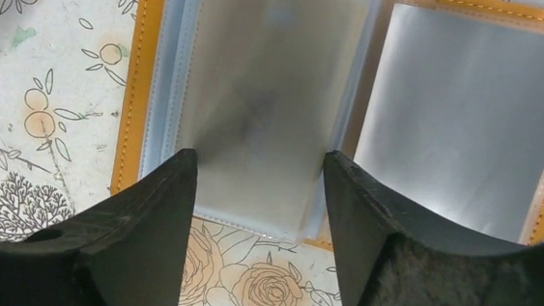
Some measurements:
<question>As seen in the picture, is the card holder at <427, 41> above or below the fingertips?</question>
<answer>above</answer>
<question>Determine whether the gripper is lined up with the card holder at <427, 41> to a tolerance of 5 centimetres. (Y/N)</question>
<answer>N</answer>
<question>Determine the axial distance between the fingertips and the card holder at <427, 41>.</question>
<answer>2 centimetres</answer>
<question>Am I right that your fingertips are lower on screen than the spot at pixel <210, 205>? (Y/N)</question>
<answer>N</answer>
